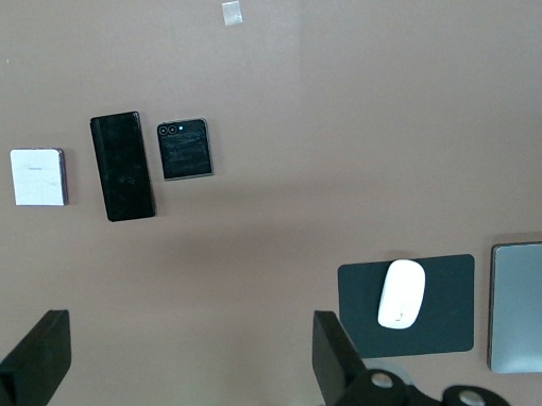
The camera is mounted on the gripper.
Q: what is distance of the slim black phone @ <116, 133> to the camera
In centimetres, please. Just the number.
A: 59.4
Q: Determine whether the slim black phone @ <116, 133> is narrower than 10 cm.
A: yes
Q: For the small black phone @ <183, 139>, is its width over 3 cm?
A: yes
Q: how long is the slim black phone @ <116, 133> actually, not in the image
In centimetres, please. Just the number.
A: 15.5
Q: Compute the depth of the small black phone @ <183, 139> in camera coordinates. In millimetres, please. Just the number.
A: 598
